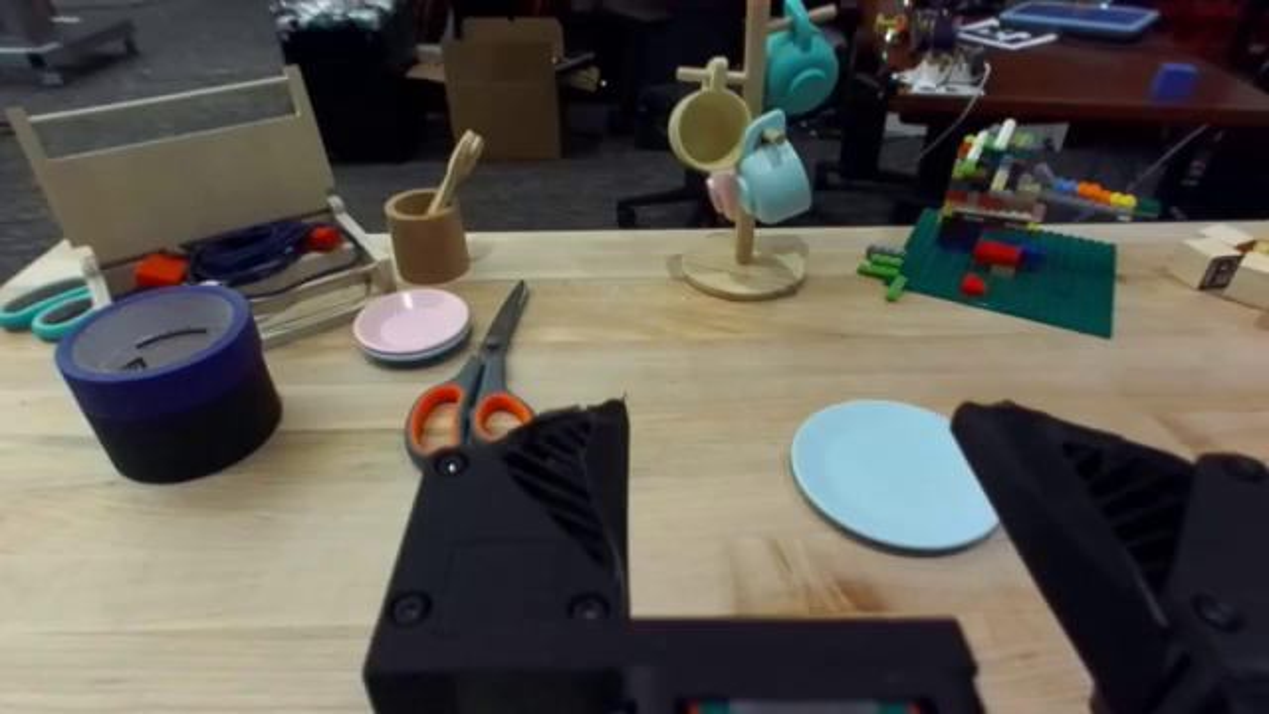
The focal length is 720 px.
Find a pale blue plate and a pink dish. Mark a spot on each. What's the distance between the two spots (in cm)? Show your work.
Pale blue plate: at (883, 475), depth ≈ 40.6 cm
Pink dish: at (411, 320), depth ≈ 52.6 cm
Gap in the image plane ≈ 31.6 cm
Depth gap = 52.6 − 40.6 = 12.0 cm
Total distance = √(gap in the image plane² + depth gap²) = √(31.6² + 12.0²) = 33.8 cm
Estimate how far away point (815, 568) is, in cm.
35.7
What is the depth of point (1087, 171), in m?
2.808
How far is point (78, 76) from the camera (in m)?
3.341
